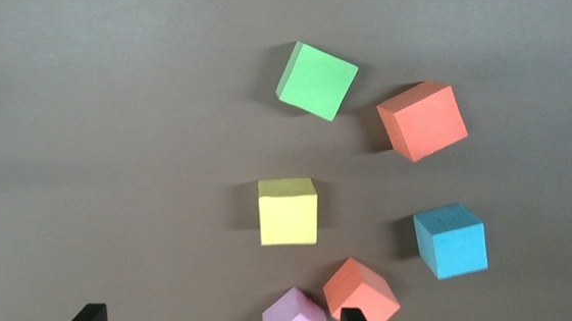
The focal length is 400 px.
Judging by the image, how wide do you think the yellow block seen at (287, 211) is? around 65 mm
